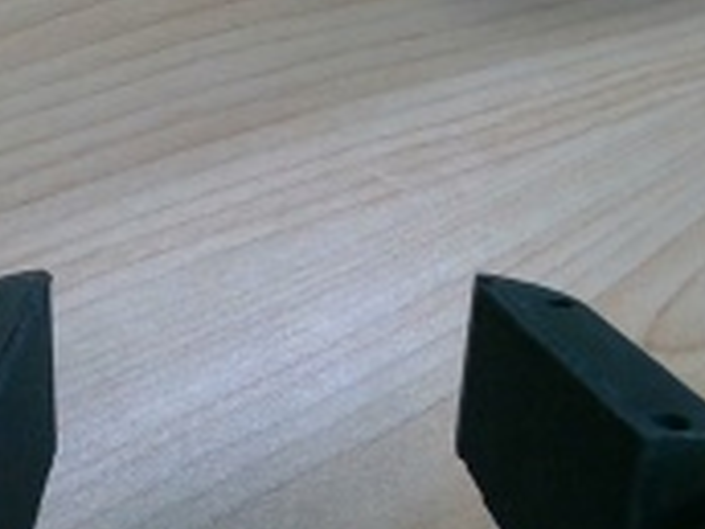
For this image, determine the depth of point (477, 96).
0.20 meters from the camera.
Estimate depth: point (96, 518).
The depth is 0.12 meters.
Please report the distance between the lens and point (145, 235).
Looks like 0.15 meters.
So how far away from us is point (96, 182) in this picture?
Estimated at 0.16 meters.
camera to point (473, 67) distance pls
I'd say 0.21 meters.
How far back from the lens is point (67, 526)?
Its depth is about 0.12 meters.
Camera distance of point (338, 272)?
The camera is 0.16 meters from point (338, 272).
